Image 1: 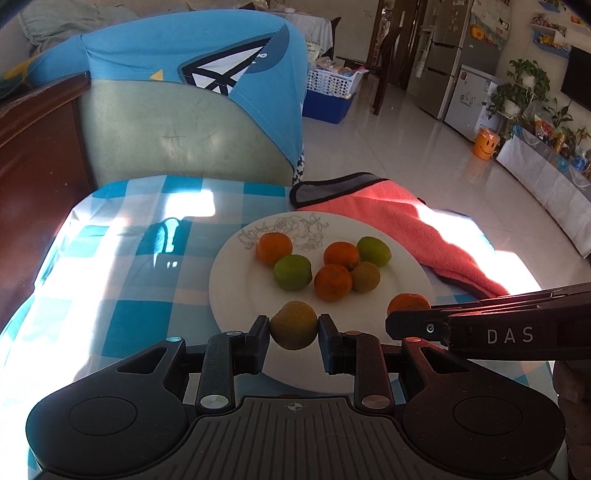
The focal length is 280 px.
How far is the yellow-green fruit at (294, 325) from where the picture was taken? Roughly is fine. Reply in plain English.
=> Estimated at 138 mm.
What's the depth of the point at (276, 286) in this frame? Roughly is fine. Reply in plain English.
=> Looks like 241 mm.
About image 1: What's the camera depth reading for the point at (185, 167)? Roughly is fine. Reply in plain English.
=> The point at (185, 167) sits about 350 mm away.
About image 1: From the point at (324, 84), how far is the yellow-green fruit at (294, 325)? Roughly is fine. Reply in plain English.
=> The distance is about 1702 mm.
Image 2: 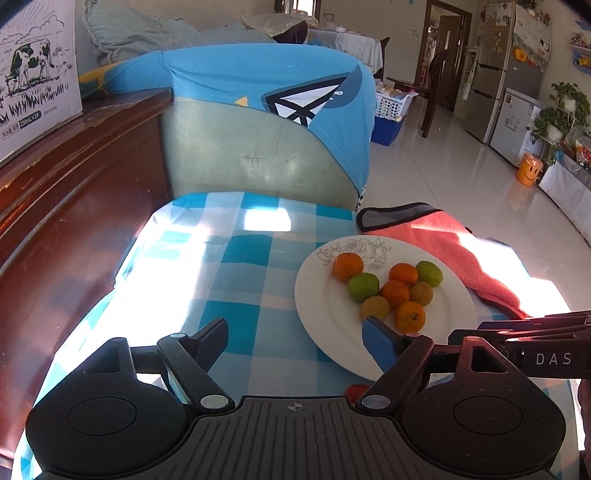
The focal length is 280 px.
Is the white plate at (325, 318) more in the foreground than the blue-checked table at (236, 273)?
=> Yes.
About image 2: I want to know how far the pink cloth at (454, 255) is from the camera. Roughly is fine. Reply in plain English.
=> Maybe 329 mm.
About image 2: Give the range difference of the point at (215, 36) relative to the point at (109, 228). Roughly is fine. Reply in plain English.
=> 555 mm farther.
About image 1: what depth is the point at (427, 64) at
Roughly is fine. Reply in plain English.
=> Roughly 2471 mm from the viewpoint.
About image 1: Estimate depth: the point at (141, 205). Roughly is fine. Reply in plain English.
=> Somewhere near 312 mm.
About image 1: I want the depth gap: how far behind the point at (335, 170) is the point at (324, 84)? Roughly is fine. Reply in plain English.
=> by 290 mm
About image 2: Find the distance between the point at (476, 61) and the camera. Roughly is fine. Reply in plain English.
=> Estimated at 2211 mm.
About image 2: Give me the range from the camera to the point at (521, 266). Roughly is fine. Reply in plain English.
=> The depth is 359 mm.
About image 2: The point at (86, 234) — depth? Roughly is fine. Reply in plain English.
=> The point at (86, 234) sits about 226 mm away.
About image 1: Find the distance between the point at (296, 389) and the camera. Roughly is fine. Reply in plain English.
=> 180 mm from the camera.
